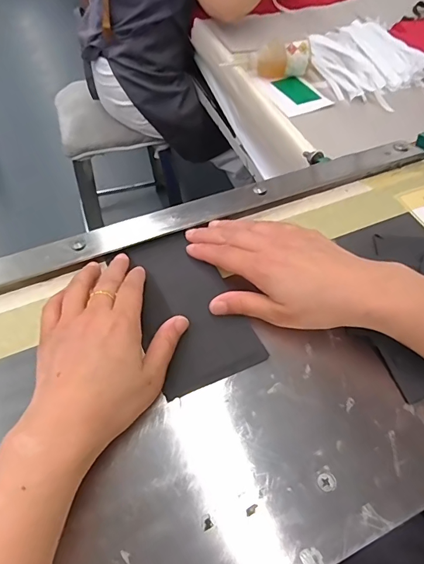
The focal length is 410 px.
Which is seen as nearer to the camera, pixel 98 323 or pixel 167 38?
pixel 98 323

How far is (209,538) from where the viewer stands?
0.791ft

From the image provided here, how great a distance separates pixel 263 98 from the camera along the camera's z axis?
77.2 centimetres

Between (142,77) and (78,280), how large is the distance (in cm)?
83.6

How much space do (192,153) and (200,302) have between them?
94.3 cm

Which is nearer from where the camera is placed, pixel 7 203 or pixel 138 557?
pixel 138 557

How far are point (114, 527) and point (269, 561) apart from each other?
9.7 centimetres

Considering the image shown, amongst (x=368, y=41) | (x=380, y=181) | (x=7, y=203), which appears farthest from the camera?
(x=7, y=203)

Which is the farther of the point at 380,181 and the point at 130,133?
the point at 130,133

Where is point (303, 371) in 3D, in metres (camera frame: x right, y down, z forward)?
(0.070, 0.070, 0.308)

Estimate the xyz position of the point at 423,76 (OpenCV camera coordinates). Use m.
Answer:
(0.405, -0.390, 0.805)

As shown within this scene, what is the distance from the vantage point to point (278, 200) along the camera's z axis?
16.22 inches

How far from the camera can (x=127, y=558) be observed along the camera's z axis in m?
0.234

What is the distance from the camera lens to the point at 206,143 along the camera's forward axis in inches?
46.49

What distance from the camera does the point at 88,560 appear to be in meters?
0.230

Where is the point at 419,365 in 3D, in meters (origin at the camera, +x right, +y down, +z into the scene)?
(0.158, 0.064, 0.303)

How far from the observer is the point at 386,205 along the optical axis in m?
0.424

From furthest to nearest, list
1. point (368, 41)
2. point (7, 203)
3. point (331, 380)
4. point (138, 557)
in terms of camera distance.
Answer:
point (7, 203) → point (368, 41) → point (331, 380) → point (138, 557)

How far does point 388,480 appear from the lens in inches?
10.37

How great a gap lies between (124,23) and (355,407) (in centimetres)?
96.2

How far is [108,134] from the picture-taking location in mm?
1147

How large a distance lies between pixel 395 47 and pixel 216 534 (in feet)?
3.082

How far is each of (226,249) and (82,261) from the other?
0.410 ft
